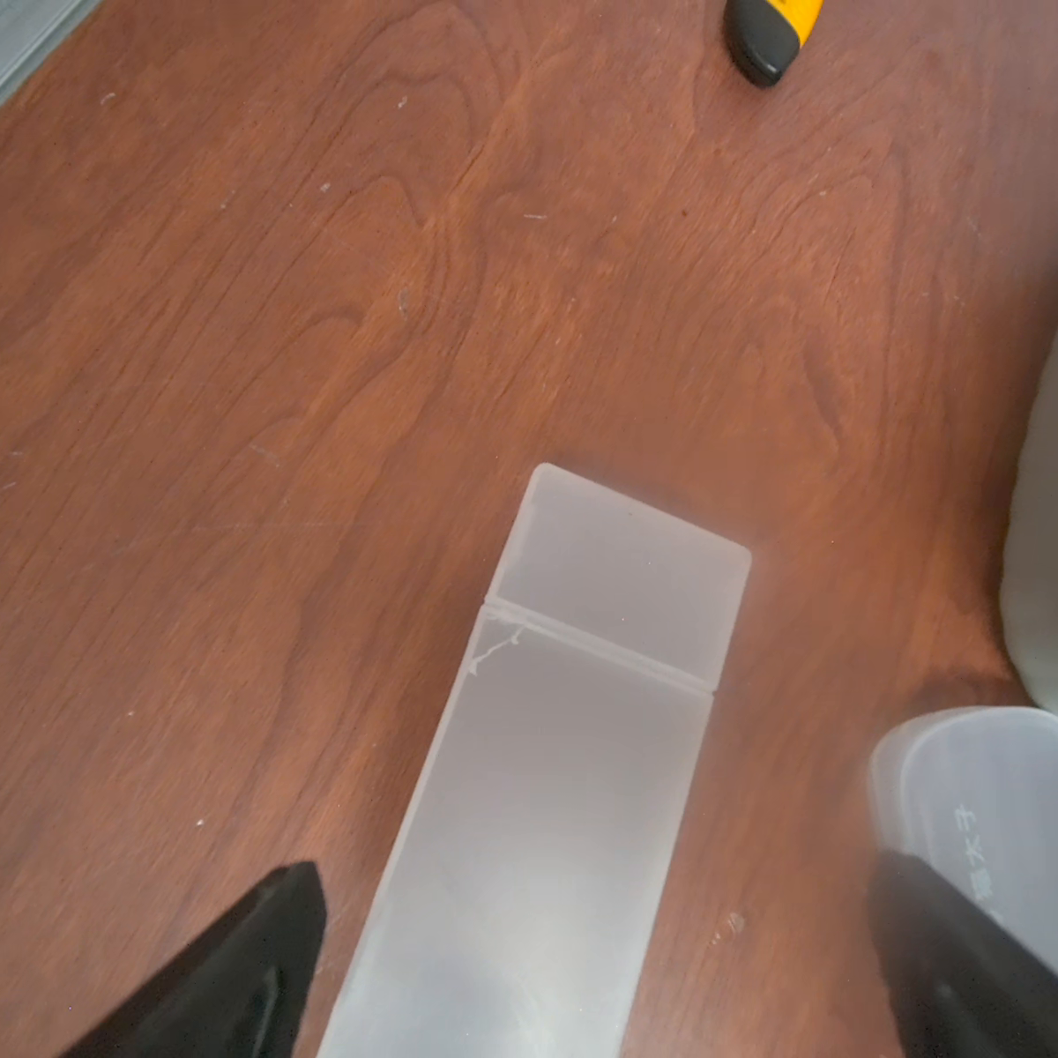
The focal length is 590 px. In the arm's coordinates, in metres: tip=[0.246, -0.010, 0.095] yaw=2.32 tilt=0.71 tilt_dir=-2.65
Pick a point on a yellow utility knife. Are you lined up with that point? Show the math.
Yellow utility knife: at (764, 53)
Spot straight below the gripper: (552, 798)
Error right in the image ≈ 0.082 m
Error up in the image ≈ 0.256 m
Image right, in the arm's axes = (cos(yaw), sin(yaw)) = (cos(2.32), sin(2.32)) = (-0.681, 0.732)
Image up, in the arm's axes = (-sin(yaw), cos(yaw)) = (-0.732, -0.681)
Move = error right * image right + error up * image up = 0.082 * (-0.681, 0.732) + 0.256 * (-0.732, -0.681) = (-0.243, -0.114) m
New position = tip + move = (0.246, -0.010) + (-0.243, -0.114) = (0.003, -0.124) m
Length of the move = sqrt((-0.243)^2 + (-0.114)^2) = 0.268 m
Lined up (within 0.02 m)? 0.268 >= 0.02, so no
